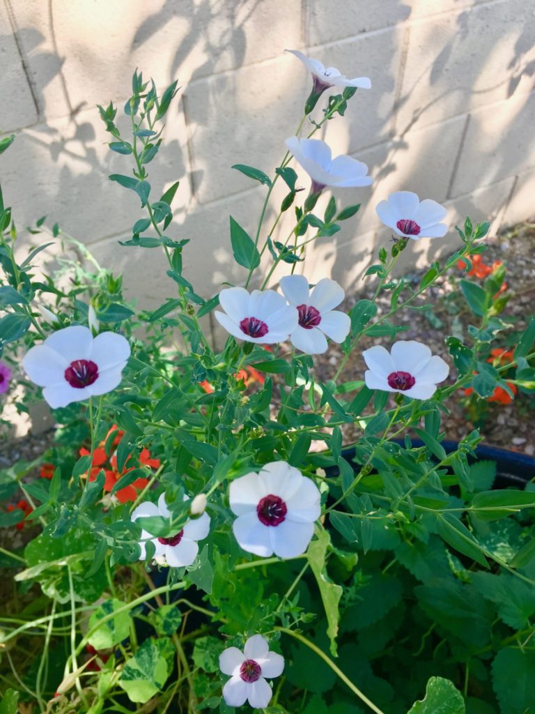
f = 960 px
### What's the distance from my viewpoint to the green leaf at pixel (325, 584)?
45.3 centimetres, roughly.

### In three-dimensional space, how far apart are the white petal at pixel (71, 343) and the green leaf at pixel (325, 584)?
Just about 17.5 centimetres.

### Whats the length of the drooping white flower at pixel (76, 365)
It's about 4.0 centimetres long.

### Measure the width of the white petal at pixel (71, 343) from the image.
Probably around 1.8 centimetres.

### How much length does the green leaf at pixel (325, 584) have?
6.2 centimetres or so.

